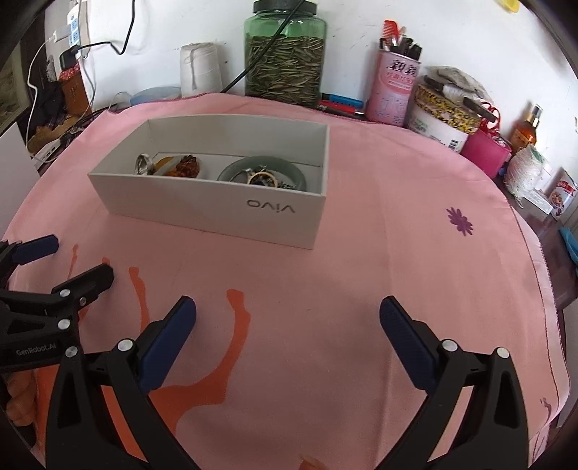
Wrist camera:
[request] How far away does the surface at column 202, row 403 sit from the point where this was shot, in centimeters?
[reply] about 8.4 cm
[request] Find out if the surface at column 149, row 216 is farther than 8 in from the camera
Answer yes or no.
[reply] no
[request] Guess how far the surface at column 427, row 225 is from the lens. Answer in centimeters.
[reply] about 16.2 cm
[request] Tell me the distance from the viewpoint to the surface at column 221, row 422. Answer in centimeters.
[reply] about 7.8 cm
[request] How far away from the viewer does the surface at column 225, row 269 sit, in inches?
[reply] about 5.2 in
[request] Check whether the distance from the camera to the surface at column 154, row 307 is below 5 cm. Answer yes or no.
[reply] no
